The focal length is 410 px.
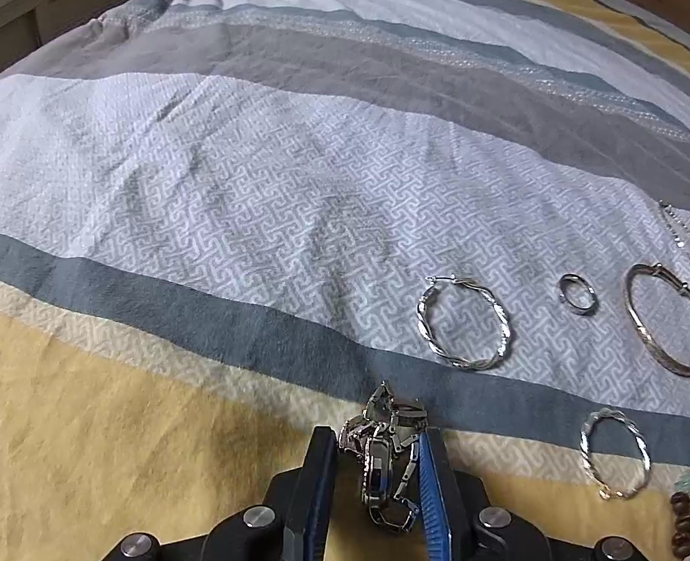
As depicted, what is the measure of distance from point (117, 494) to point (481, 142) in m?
0.264

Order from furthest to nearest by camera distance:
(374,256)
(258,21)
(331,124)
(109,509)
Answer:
(258,21) → (331,124) → (374,256) → (109,509)

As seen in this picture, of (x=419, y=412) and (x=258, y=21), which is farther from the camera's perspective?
(x=258, y=21)

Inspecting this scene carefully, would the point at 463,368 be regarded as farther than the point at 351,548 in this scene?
Yes

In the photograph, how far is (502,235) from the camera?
0.186m

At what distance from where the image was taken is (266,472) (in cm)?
10.8

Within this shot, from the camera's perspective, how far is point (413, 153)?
0.731 ft

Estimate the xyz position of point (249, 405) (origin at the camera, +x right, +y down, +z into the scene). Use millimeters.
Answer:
(-30, 38, 121)

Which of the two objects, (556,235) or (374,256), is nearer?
(374,256)

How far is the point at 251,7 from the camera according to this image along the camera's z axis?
0.436 m

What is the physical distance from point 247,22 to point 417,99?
25.2 centimetres

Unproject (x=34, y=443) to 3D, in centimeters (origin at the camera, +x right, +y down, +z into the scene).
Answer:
(-10.8, 5.0, 10.1)

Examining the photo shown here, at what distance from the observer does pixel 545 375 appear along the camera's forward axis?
0.469 feet

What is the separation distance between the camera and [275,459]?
0.365 feet

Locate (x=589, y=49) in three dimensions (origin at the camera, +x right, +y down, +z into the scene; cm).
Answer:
(41.1, -42.8, 53.7)

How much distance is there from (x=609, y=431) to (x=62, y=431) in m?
0.204

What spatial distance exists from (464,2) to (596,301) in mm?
680

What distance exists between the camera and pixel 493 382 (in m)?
0.140

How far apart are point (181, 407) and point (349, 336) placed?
0.207ft

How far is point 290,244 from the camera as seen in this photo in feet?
0.547

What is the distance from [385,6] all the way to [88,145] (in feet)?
1.525

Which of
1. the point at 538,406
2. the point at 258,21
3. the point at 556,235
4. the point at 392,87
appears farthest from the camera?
the point at 258,21

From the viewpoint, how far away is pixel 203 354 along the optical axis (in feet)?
0.426
